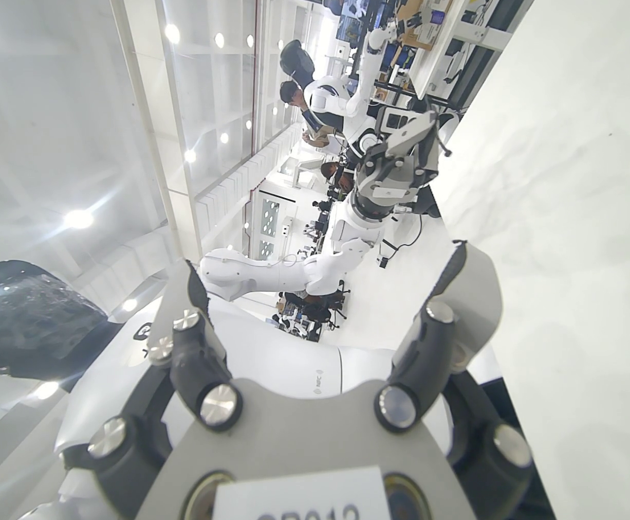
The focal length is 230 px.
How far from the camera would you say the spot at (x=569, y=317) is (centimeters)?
18 centimetres
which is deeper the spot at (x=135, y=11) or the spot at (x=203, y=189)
the spot at (x=203, y=189)
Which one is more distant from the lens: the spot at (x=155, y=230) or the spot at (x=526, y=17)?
the spot at (x=155, y=230)
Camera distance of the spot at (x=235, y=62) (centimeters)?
364 centimetres
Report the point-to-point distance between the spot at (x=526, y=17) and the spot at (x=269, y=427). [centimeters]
60 centimetres
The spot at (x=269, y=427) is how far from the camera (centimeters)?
6 centimetres
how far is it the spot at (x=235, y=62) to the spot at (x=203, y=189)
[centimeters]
217 centimetres
